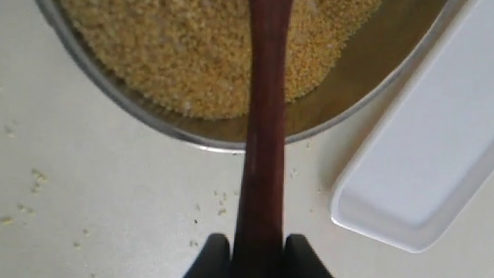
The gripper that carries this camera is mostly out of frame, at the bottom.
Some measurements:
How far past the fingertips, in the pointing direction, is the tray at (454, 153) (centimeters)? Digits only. 22.4
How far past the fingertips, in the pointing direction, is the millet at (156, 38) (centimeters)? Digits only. 1.2
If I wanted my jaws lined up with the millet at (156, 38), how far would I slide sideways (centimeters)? 2.5 left
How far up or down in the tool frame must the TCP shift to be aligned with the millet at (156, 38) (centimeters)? 6.0 up
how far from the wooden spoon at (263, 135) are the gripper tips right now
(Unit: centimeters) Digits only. 3.9
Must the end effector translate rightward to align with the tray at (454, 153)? Yep.
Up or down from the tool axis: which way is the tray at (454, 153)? down
